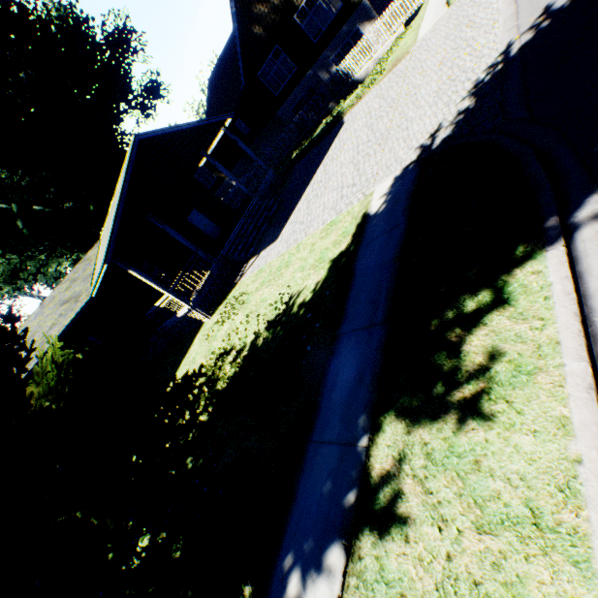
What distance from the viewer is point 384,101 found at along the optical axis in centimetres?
1214

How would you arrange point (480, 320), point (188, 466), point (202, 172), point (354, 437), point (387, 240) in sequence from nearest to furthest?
1. point (480, 320)
2. point (354, 437)
3. point (387, 240)
4. point (188, 466)
5. point (202, 172)

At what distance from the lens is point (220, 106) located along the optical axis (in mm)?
35308

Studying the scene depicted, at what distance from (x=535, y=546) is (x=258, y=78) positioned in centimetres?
3103

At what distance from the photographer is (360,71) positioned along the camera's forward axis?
23.0 m

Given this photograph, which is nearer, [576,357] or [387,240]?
[576,357]

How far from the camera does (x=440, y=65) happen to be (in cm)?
931

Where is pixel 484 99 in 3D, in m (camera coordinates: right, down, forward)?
(3.73, -4.02, 6.27)

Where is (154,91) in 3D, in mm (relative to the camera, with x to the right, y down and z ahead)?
(-16319, -23367, 35223)

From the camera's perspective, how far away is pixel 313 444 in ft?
14.2

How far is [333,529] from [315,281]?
16.9 feet

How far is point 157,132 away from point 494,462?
16.5m

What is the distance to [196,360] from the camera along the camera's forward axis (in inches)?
463

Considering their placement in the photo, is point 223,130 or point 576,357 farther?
point 223,130

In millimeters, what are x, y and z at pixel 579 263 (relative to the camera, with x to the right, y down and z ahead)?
(2800, -357, 3096)

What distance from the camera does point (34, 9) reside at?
84.7 feet

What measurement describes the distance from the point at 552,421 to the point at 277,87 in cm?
3290

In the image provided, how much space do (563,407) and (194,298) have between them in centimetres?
1284

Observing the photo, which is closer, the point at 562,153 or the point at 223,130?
the point at 562,153

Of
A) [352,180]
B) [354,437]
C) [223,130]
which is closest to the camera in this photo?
[354,437]

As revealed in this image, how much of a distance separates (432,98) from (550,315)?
778 centimetres

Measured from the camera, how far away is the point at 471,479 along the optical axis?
8.64ft

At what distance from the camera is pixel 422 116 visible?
815cm
